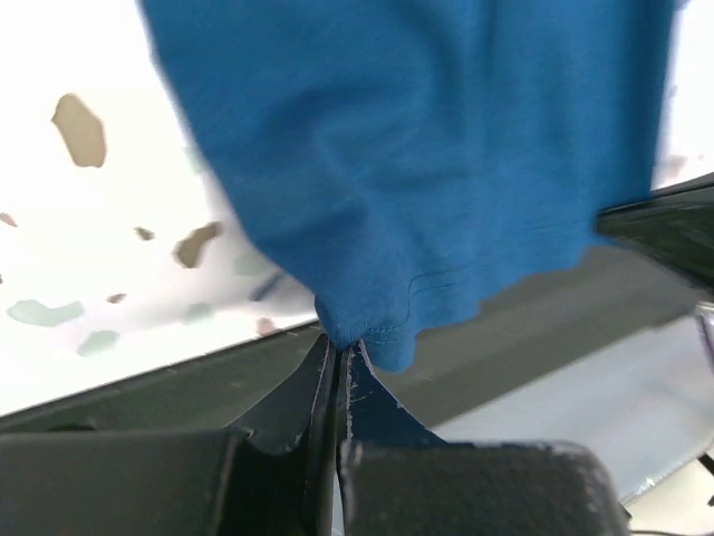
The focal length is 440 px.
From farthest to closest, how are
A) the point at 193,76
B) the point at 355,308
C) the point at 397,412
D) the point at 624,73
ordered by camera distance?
1. the point at 624,73
2. the point at 355,308
3. the point at 193,76
4. the point at 397,412

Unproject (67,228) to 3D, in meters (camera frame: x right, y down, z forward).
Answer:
(-0.088, -0.013, 0.127)

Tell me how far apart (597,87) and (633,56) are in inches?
0.76

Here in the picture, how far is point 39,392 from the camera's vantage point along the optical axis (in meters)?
0.15

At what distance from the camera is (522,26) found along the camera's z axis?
0.16m

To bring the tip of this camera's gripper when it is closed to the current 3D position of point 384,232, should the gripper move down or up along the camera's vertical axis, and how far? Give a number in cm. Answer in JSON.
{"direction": "up", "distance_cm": 4.0}

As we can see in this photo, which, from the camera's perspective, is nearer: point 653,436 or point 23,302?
point 23,302

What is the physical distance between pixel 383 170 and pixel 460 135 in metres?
0.03

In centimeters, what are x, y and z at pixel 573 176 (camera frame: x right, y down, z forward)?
(9.9, -4.5, 20.4)

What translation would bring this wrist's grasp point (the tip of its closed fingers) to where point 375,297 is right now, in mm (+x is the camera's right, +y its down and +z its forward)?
(12, -15, 15)

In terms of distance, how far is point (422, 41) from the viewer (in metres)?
0.14

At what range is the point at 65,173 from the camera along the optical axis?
0.393 ft

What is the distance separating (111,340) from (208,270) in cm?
4.1

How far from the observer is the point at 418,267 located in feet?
0.61

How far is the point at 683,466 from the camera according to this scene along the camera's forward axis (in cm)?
78.0

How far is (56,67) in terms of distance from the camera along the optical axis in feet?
0.35

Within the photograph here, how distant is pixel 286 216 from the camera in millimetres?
153

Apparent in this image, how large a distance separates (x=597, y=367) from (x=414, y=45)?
315mm

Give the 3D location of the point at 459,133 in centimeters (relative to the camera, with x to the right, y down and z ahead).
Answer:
(3.7, -5.4, 16.8)

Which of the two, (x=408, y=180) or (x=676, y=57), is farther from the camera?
(x=676, y=57)

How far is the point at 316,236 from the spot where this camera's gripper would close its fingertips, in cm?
4.0

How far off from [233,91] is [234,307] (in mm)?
80

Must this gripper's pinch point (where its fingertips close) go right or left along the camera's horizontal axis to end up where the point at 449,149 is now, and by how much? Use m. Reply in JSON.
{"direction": "right", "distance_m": 0.041}

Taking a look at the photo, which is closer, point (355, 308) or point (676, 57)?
point (355, 308)

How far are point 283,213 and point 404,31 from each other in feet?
0.24

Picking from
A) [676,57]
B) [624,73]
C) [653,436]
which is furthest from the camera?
[653,436]

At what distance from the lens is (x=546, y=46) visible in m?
0.17
